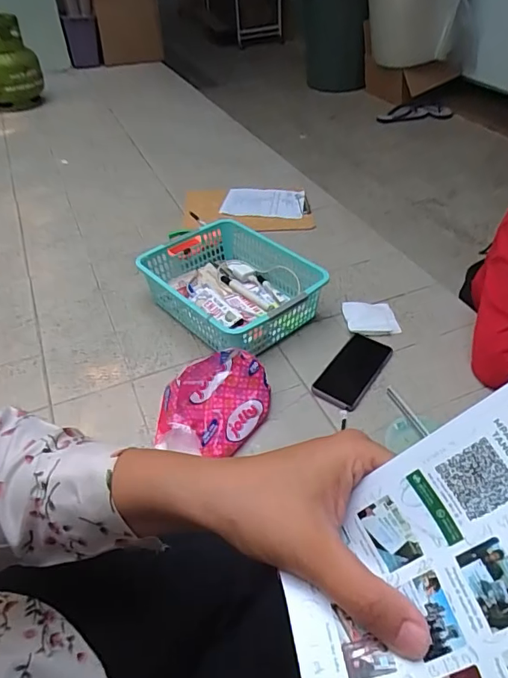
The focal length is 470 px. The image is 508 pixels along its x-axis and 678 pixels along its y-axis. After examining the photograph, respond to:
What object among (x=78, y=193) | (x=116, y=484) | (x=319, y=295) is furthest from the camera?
(x=78, y=193)

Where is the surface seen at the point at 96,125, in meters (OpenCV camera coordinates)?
(-0.457, -0.617, 1.368)

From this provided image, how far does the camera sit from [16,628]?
0.365 m

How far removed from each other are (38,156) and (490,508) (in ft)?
4.537

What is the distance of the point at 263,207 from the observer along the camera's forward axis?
120.7cm

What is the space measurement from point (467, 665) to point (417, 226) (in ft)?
4.960

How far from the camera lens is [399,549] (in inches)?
7.69

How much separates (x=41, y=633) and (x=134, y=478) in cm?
21.9

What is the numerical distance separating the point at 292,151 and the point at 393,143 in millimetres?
380

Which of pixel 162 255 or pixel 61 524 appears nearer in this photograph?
pixel 61 524

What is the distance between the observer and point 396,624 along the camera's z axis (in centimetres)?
17.2

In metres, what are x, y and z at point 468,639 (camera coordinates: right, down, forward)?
(0.075, 0.105, 0.165)

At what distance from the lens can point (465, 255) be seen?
1.453 m

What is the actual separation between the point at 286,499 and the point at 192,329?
0.675m

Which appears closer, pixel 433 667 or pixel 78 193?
pixel 433 667

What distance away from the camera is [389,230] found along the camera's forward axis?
5.057 feet

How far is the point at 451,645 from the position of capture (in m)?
0.168

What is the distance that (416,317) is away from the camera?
894 mm

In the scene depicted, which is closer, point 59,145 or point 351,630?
point 351,630

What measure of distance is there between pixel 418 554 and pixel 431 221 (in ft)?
4.890

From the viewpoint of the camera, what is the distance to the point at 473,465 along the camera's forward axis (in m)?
0.184

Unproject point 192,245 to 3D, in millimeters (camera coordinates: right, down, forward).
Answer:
(-123, -187, 950)

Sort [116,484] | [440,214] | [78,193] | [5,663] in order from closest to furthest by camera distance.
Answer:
[116,484]
[5,663]
[78,193]
[440,214]
